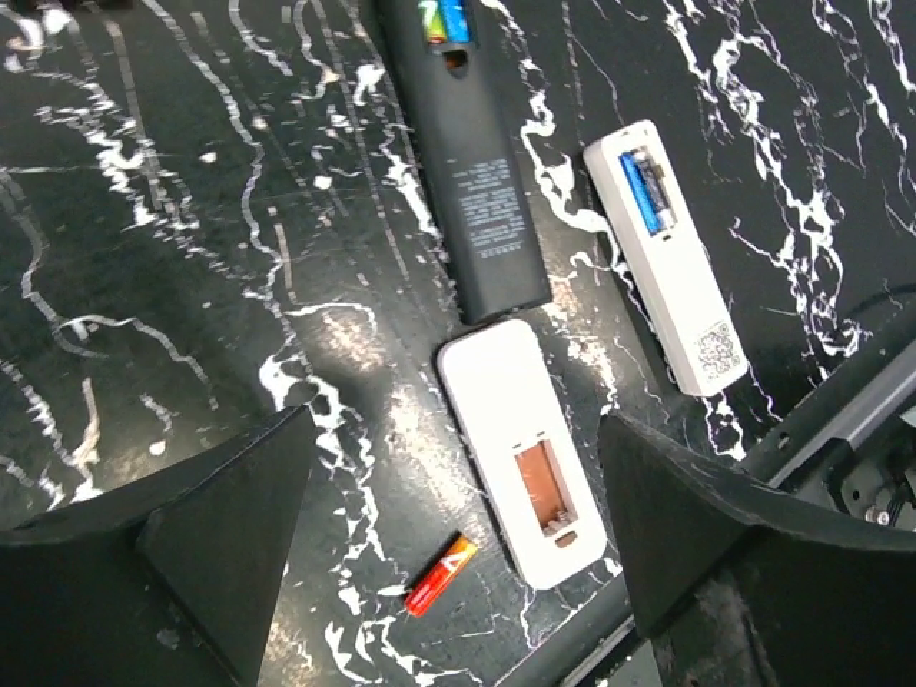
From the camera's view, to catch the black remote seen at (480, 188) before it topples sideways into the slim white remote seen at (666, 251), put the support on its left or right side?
right
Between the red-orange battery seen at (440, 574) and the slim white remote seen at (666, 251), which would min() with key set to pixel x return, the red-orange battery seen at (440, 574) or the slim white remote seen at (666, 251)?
the red-orange battery
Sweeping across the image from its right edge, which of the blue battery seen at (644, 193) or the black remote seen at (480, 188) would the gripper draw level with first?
the blue battery
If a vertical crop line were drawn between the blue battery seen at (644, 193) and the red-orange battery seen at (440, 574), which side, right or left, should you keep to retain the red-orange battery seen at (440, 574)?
left
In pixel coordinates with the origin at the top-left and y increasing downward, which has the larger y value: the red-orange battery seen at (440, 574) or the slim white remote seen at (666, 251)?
the red-orange battery
